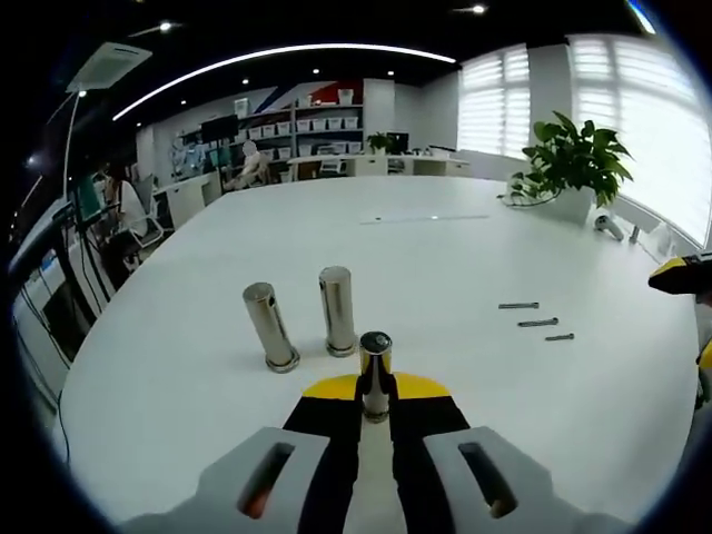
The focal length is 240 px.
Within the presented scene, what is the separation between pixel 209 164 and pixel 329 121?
104.27 inches

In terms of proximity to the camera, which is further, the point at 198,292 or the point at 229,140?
the point at 229,140

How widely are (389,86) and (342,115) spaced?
1371mm

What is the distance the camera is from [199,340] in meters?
0.16

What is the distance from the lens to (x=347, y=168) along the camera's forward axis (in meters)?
3.31

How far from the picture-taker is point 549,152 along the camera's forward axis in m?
0.50

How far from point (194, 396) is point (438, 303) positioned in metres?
0.23

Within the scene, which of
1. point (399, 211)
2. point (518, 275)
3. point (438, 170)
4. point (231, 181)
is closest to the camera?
point (518, 275)

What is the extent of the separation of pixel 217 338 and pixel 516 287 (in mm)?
315

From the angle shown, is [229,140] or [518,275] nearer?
[518,275]

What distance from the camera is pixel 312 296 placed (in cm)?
22.8

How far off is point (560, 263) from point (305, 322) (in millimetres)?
380

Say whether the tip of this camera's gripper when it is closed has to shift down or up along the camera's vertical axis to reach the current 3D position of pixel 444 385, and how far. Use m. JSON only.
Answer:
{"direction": "down", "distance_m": 0.018}

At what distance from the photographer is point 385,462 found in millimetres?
96

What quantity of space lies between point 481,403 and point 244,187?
434.4cm

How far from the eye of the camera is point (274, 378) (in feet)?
0.47

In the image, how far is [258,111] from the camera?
4072 mm

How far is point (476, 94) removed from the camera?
2.79 metres

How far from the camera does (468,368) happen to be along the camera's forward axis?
0.15 m

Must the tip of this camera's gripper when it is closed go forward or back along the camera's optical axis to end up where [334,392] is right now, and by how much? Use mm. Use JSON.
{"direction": "back", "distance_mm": 29}

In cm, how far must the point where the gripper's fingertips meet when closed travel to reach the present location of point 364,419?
3.3

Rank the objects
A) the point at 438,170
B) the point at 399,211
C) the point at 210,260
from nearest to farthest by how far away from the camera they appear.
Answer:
1. the point at 210,260
2. the point at 399,211
3. the point at 438,170

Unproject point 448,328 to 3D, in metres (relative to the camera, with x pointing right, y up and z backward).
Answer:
(0.066, -0.049, -0.187)

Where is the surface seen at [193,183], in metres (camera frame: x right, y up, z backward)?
(-2.461, 1.219, -2.386)

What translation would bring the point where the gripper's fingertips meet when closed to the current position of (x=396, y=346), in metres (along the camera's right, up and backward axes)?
(0.016, 0.001, -0.057)

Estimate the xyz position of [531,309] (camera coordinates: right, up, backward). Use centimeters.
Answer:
(16.7, -4.0, -20.2)

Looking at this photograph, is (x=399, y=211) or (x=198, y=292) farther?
(x=399, y=211)
